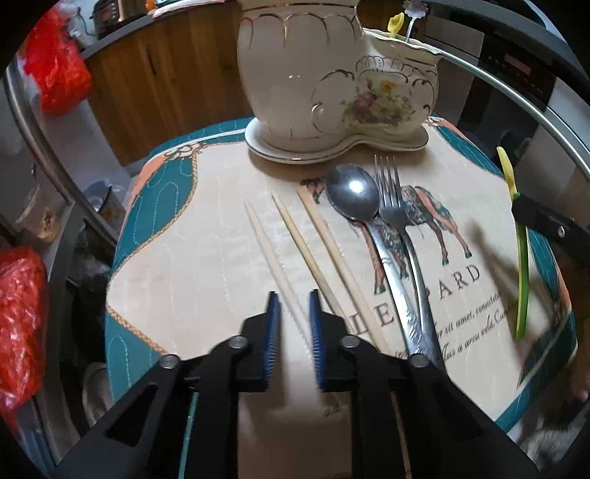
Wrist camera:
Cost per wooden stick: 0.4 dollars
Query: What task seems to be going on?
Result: Sorting or picking up utensils
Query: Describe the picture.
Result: A black gripper reaches over a cream and teal mat holding thin wooden sticks, a spoon and a fork, with a floral ceramic holder behind them.
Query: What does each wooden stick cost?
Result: 0.4 dollars
Query: Which one is less deep in the scene, the steel spoon at [353, 195] or the spot at [201, 148]?
Result: the steel spoon at [353, 195]
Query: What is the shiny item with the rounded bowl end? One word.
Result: Spoon
Query: For my depth test, please say which of the cream ceramic two-pocket holder at [332, 85] and the fork at [390, 206] is the farther object.
Result: the fork
